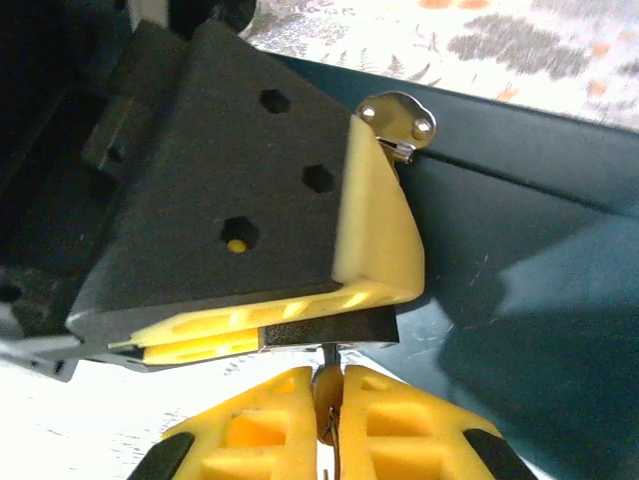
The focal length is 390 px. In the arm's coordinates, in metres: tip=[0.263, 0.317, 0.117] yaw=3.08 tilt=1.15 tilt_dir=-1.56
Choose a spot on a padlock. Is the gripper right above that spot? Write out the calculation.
Padlock: at (334, 327)
Spot straight below the gripper: (327, 388)
Gap right in the image ≈ 0.006 m
Gap up in the image ≈ 0.006 m
Image right, in the arm's axes = (cos(yaw), sin(yaw)) = (cos(3.08), sin(3.08)) = (-0.998, 0.062)
Image up, in the arm's axes = (-sin(yaw), cos(yaw)) = (-0.062, -0.998)
Move = gap right * image right + gap up * image up = 0.006 * (-0.998, 0.062) + 0.006 * (-0.062, -0.998) = (-0.006, -0.006) m
New position = tip + move = (0.263, 0.317) + (-0.006, -0.006) = (0.257, 0.311) m
Distance to move = sqrt((-0.006)^2 + (-0.006)^2) = 0.008 m
Lined up (within 0.02 m)? 0.008 < 0.02, so yes
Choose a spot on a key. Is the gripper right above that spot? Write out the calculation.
Key: at (330, 361)
Spot straight below the gripper: (327, 388)
Gap right in the image ≈ 0.003 m
Gap up in the image ≈ 0.002 m
Image right, in the arm's axes = (cos(yaw), sin(yaw)) = (cos(3.08), sin(3.08)) = (-0.998, 0.062)
Image up, in the arm's axes = (-sin(yaw), cos(yaw)) = (-0.062, -0.998)
Move = gap right * image right + gap up * image up = 0.003 * (-0.998, 0.062) + 0.002 * (-0.062, -0.998) = (-0.003, -0.002) m
New position = tip + move = (0.263, 0.317) + (-0.003, -0.002) = (0.260, 0.315) m
Distance to move = sqrt((-0.003)^2 + (-0.002)^2) = 0.004 m
Lined up (within 0.02 m)? 0.004 < 0.02, so yes
